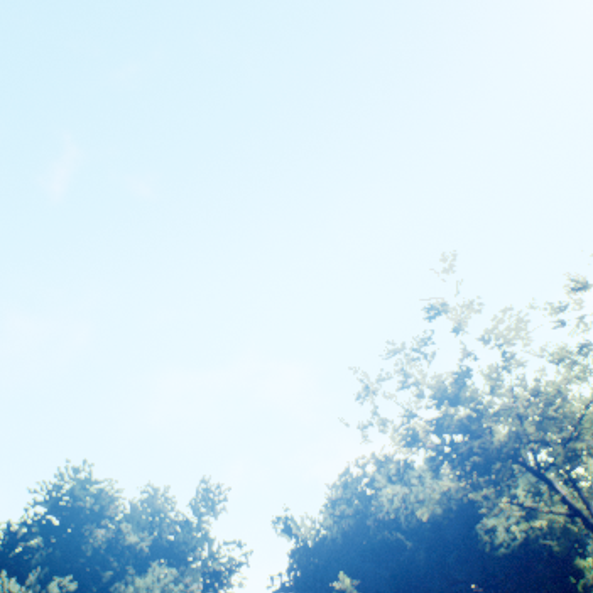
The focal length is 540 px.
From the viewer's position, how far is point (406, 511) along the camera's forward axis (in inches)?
3010

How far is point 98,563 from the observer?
46.5m

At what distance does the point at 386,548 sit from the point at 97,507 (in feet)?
138

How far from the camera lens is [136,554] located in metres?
43.7

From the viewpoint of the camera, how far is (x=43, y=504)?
45.0 meters

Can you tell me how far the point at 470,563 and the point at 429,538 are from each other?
6.81m

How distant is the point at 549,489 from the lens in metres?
27.3

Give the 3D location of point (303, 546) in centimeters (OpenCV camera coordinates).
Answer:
(78, 3638, 7424)

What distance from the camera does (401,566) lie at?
68.8 metres

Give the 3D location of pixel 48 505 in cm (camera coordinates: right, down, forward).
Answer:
(-2180, 1894, 4516)

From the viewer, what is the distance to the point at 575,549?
7588cm

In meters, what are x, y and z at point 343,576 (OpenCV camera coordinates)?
(5.23, 32.70, 59.67)

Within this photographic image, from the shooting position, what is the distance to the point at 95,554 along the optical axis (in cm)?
4599

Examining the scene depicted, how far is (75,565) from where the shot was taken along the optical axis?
42547mm
